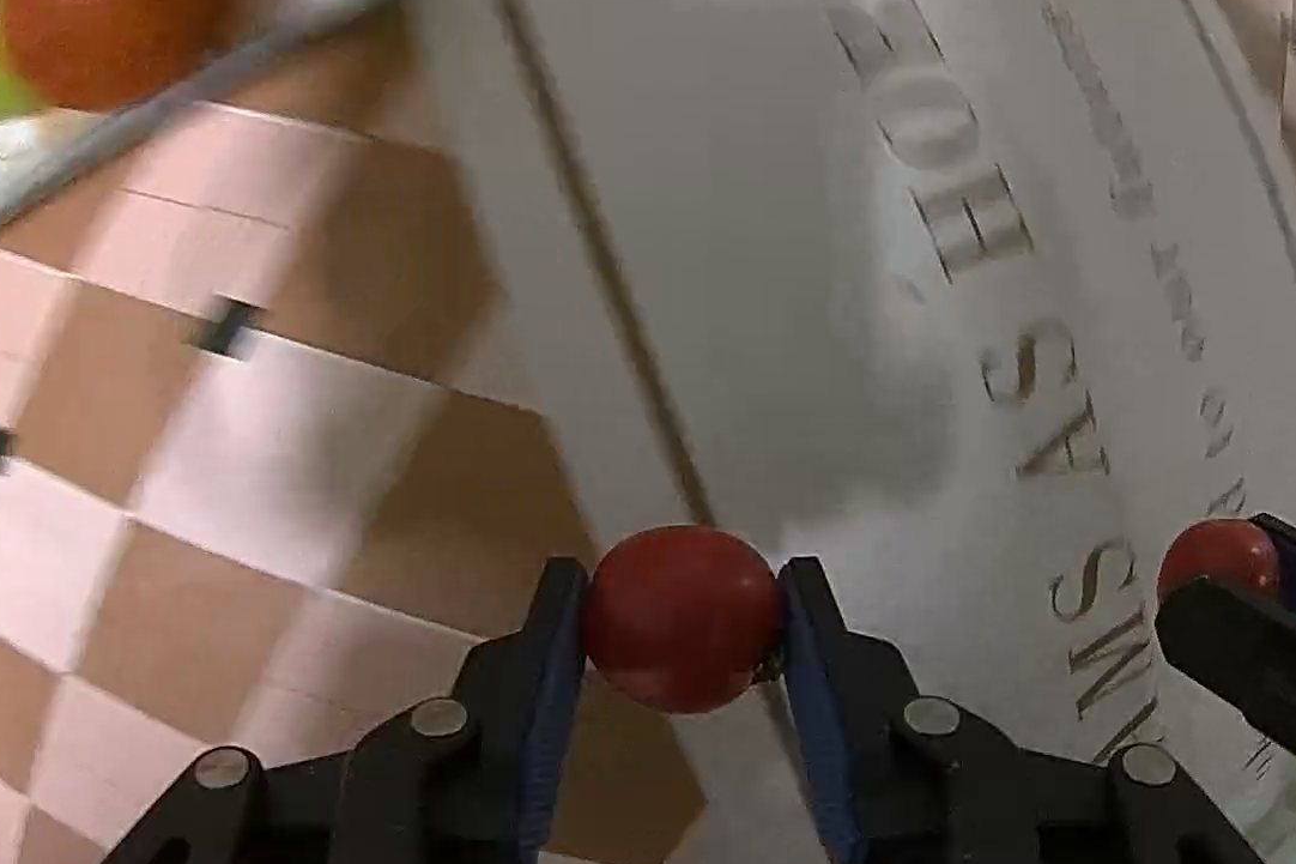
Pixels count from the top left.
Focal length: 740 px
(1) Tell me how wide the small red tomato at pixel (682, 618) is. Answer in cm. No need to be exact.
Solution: I'd put it at 3 centimetres.
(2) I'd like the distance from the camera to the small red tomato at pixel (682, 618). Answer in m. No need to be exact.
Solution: That's 0.11 metres.
